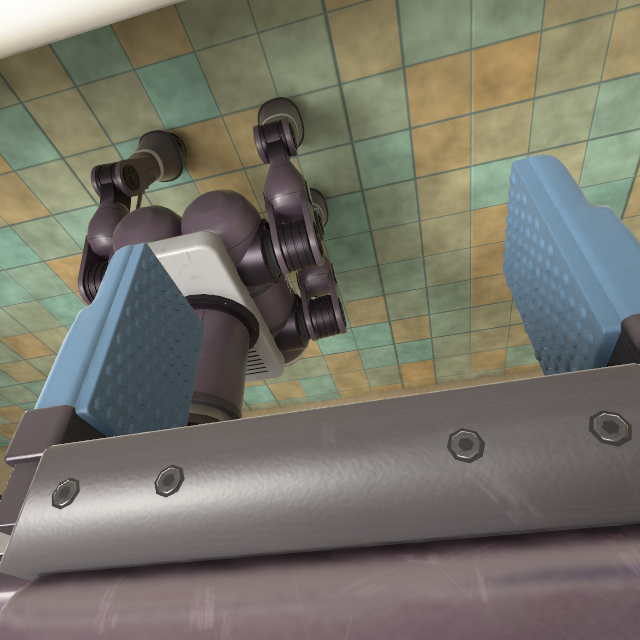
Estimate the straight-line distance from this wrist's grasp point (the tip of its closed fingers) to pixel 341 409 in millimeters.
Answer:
69

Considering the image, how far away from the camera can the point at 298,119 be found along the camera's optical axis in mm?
1119

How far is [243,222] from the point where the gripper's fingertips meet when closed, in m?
0.729

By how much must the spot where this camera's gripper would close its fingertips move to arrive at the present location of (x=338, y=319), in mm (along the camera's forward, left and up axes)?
(883, -38, -17)

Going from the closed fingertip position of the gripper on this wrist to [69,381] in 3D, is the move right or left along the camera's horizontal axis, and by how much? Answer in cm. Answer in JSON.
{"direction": "left", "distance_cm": 5.6}

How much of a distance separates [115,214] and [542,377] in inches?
40.75

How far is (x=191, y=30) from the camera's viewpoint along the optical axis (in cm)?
105.0

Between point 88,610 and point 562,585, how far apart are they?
0.188 feet

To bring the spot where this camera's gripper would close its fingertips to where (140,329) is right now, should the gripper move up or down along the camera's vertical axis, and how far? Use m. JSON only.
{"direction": "down", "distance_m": 0.020}

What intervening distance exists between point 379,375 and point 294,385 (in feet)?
1.360

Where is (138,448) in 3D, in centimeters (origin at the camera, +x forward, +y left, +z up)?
(7.3, 2.9, -2.1)

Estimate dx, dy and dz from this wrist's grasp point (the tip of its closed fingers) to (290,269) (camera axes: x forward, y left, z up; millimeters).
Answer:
(755, 61, 80)

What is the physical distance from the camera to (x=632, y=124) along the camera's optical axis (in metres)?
1.242

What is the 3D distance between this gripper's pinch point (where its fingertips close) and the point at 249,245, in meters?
0.738

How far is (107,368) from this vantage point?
0.324ft

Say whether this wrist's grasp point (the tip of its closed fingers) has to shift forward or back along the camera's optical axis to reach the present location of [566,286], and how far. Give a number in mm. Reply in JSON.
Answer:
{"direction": "back", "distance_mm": 43}

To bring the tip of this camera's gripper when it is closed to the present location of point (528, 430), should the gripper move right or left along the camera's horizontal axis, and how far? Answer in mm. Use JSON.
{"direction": "right", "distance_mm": 24}

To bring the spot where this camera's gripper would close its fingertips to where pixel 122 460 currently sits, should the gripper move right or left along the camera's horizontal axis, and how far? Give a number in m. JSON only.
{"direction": "left", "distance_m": 0.035}

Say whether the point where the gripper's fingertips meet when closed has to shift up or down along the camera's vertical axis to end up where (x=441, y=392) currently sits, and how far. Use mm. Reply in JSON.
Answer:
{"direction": "down", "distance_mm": 29}

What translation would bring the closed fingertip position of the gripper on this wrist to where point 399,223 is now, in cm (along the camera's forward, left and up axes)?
(135.4, -25.5, 29.6)
